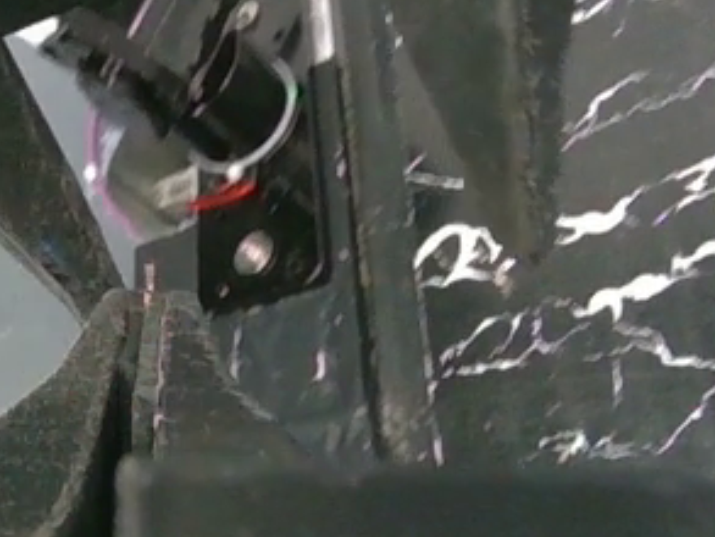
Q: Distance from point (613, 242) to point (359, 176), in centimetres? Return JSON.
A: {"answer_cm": 12.7}
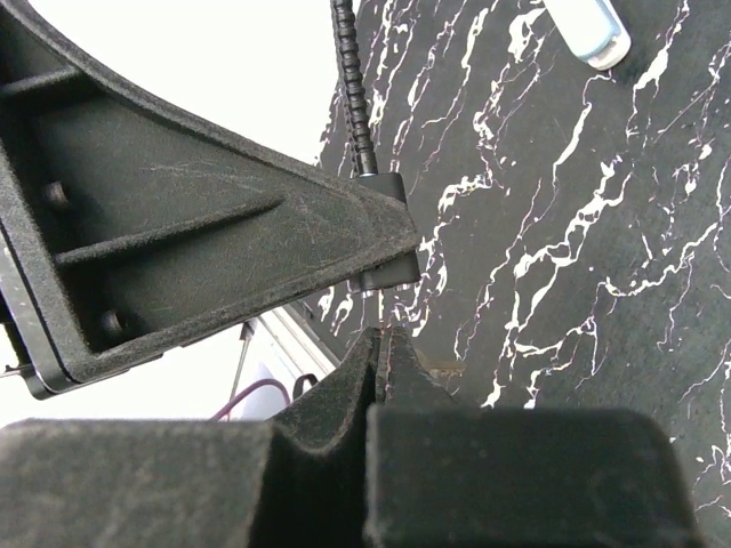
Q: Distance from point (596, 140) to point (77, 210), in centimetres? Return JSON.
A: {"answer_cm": 33.4}
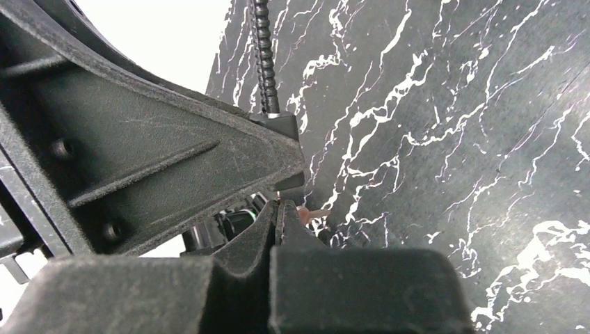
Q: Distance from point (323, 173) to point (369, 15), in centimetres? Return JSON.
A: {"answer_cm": 20.4}
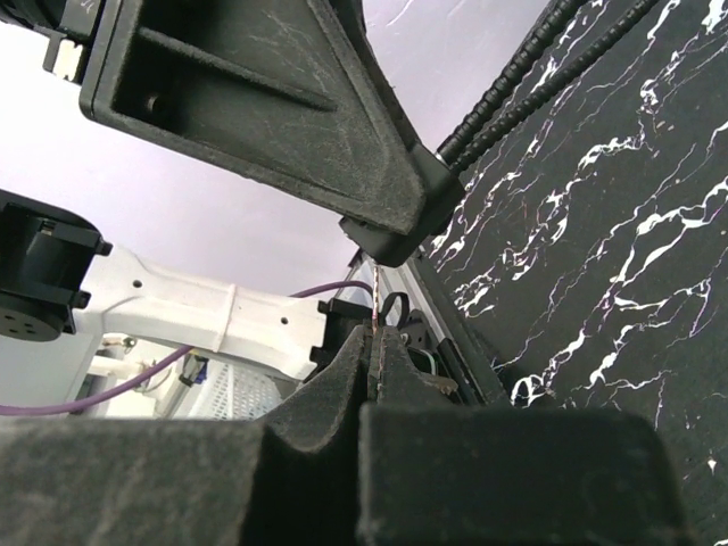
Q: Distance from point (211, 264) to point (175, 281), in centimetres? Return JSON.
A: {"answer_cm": 35.5}
